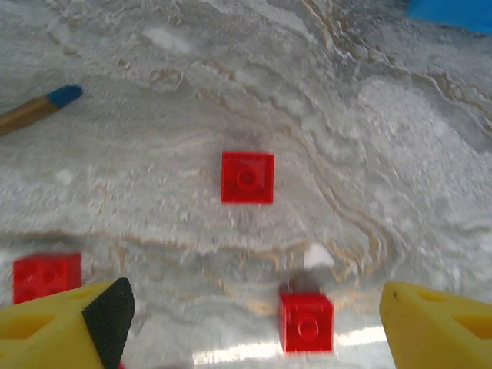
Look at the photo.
### Looking at this photo, which side of the red lego near (248, 172) holds the studded red block near (41, 274), left or right?
left

### One person says the studded red block near (41, 274) is left of the red lego near (248, 172) in the camera view; another says right. Which word did the correct person use: right or left?
left

